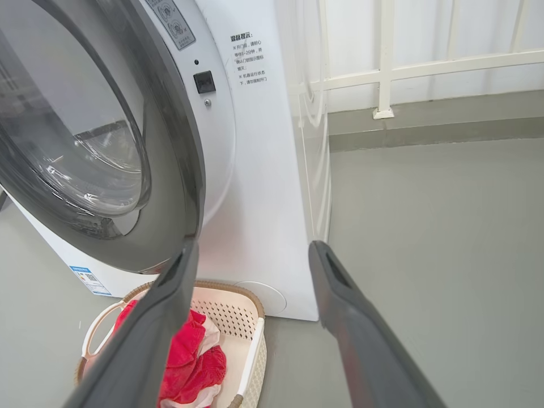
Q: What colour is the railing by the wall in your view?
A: White or off-white
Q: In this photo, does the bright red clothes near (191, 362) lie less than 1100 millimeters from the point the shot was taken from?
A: yes
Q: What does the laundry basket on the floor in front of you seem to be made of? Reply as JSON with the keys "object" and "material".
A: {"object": "laundry basket", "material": "plastic"}
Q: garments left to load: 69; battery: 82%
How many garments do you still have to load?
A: 69 garments
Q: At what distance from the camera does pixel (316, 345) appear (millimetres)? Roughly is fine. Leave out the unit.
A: 536
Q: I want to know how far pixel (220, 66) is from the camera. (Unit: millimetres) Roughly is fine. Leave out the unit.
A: 320
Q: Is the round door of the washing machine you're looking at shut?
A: No, the washing machine's door is open.
